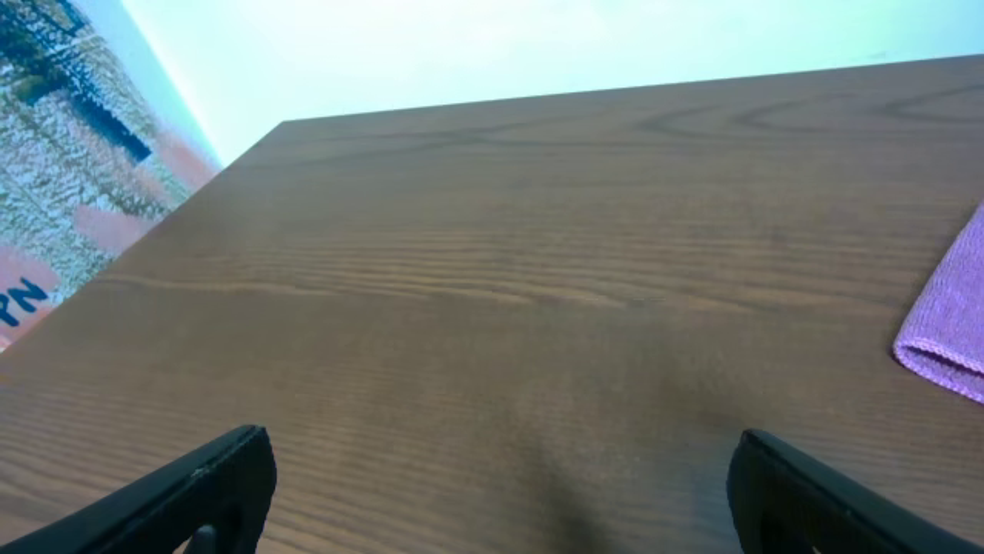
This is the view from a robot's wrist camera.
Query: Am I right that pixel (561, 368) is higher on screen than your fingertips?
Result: Yes.
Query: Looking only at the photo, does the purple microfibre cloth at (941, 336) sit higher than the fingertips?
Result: Yes.
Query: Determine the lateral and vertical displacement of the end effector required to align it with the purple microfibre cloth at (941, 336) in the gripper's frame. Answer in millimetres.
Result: Go 227 millimetres right and 65 millimetres down.
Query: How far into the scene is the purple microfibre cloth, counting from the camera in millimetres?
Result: The depth is 251 millimetres.
